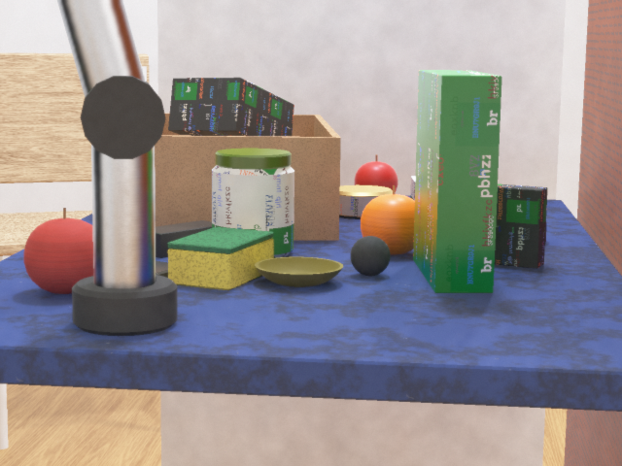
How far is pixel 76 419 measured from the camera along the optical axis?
2743mm

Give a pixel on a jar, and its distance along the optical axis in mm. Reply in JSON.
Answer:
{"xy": [255, 193], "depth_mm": 1211}

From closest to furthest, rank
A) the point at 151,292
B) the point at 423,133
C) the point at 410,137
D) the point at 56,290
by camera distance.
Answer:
the point at 151,292 → the point at 56,290 → the point at 423,133 → the point at 410,137

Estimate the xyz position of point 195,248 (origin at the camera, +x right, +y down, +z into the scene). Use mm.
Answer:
(-108, 14, 1088)

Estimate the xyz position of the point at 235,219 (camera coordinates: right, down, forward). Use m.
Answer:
(-0.079, -0.014, 1.218)

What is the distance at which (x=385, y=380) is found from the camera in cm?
85.5

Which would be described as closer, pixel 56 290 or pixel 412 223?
pixel 56 290

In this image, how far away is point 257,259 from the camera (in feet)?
3.716

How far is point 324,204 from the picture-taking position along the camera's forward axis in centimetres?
134.8

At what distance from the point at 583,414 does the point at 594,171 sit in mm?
334

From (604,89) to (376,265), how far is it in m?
0.530

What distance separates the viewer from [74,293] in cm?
93.0

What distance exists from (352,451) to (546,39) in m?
0.767

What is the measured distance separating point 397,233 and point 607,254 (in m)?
0.337

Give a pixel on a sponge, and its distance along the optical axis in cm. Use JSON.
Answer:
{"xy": [219, 257], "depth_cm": 108.0}

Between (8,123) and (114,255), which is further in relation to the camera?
(8,123)

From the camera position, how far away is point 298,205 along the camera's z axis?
4.418ft

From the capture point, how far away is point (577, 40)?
4.537 metres

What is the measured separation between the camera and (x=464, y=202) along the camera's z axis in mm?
1071
